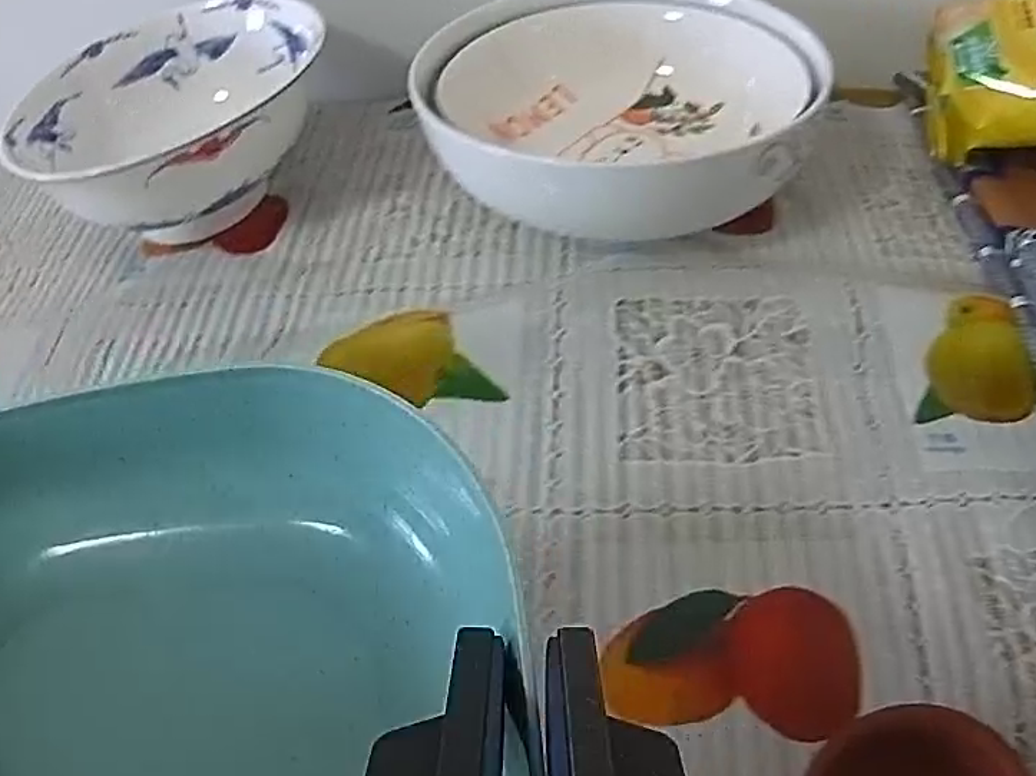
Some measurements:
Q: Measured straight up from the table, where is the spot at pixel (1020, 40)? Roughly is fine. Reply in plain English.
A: The spot at pixel (1020, 40) is 76 mm above the table.
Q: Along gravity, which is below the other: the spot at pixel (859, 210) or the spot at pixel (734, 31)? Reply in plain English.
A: The one that's lower is the spot at pixel (859, 210).
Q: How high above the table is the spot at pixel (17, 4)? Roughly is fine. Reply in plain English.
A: Relative to the table, the height of the spot at pixel (17, 4) is 107 mm.
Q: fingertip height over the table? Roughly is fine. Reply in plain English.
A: To bring its tips level with the table, the hand must descend 133 mm.
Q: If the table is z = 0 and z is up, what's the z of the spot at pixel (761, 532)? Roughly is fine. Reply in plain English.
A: Measured up from the table, the spot at pixel (761, 532) is at 0 mm.
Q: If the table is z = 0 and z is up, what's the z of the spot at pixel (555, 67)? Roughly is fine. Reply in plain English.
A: The spot at pixel (555, 67) is 31 mm above the table.
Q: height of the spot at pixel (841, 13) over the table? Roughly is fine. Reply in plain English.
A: Measured up from the table, the spot at pixel (841, 13) is at 37 mm.
